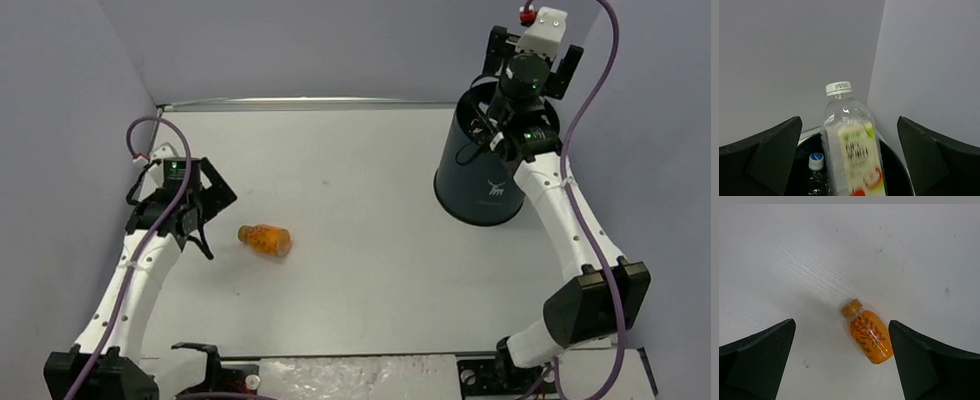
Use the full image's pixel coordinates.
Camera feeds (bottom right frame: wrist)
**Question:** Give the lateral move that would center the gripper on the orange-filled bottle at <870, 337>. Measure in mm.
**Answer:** 42 mm to the right, approximately.

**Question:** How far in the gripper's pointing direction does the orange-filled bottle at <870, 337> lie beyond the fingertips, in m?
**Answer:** 0.045 m from the fingertips.

